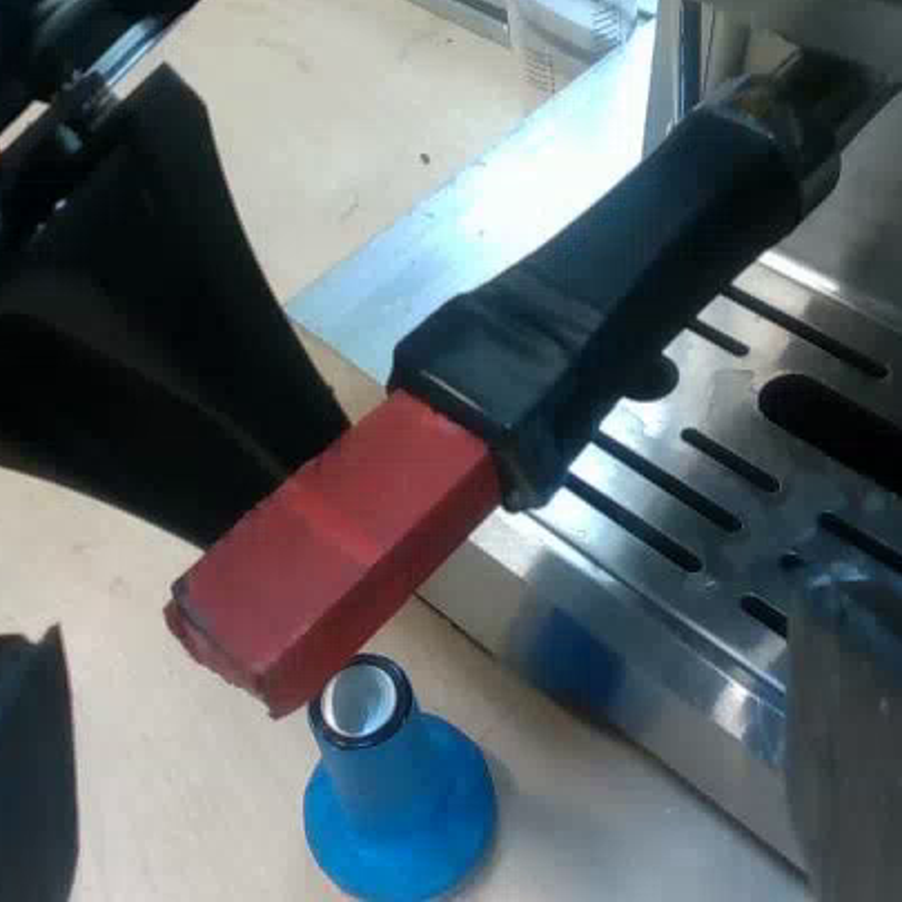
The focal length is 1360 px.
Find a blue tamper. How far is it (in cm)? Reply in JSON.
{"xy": [399, 802], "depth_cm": 32.9}
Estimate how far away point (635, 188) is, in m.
0.22
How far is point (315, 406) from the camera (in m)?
0.20
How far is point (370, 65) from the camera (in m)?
0.58
